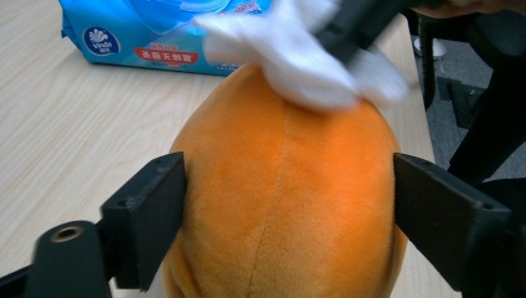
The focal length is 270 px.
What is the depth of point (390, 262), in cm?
8.0
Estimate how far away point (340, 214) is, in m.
0.072
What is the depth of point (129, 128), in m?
0.233
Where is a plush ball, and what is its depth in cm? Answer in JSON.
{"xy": [289, 232], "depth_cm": 7.1}
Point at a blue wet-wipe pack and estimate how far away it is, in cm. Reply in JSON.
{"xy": [139, 34], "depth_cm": 24.1}
